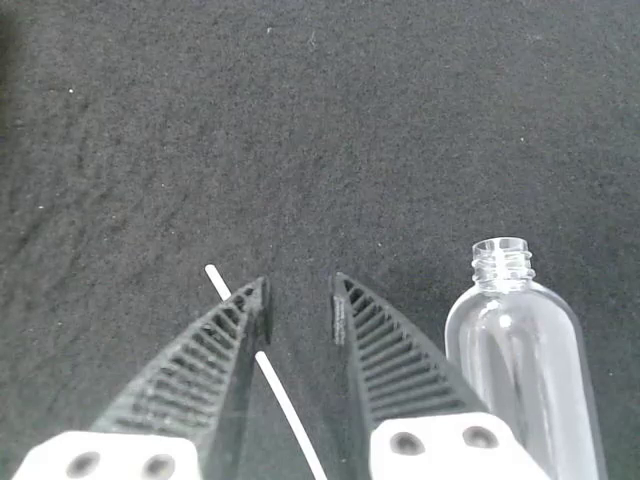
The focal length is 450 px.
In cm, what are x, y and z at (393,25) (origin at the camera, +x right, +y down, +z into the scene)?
(3.8, -10.0, 21.5)

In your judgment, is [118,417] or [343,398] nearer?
[118,417]

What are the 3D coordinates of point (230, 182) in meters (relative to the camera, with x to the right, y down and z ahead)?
(-0.035, -0.022, 0.189)

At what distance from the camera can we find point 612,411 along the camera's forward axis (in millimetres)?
163

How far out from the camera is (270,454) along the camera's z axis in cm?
15.8

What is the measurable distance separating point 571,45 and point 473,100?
0.06 metres

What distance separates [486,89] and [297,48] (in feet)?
0.29

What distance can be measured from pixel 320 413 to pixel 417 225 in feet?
0.27

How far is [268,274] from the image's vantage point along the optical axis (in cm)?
17.6

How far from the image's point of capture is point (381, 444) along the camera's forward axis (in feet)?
0.25

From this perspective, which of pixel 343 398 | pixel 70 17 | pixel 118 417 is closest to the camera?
pixel 118 417

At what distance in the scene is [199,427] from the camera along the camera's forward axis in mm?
83

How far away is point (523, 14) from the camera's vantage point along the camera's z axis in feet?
0.72

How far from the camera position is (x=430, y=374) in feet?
0.31

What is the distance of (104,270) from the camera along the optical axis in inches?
6.93

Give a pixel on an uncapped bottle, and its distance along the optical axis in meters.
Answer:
[515, 341], 0.126 meters

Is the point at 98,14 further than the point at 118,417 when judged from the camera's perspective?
Yes

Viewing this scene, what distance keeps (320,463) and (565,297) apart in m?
0.11

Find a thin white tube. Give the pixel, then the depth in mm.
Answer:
[285,401], 162 mm
